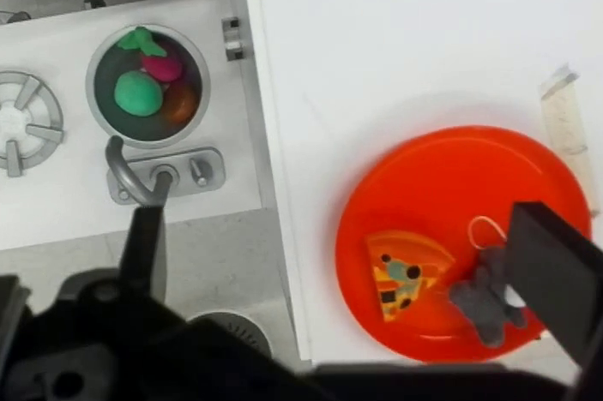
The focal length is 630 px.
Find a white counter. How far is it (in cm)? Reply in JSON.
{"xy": [54, 217], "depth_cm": 88.6}
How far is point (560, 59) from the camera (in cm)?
44.8
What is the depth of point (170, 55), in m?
0.838
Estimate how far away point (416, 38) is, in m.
0.444
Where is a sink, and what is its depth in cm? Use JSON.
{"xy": [92, 95], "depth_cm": 84.5}
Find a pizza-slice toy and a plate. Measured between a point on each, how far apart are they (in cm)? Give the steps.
Pizza-slice toy: pixel (407, 272), depth ≈ 46.0 cm
Plate: pixel (448, 181), depth ≈ 46.1 cm
Gap across the image ≈ 7.4 cm
Depth gap = 46.1 − 46.0 = 0.1 cm
Straight-line distance = √(gap across the image² + depth gap²) = √(7.4² + 0.1²) = 7.4 cm
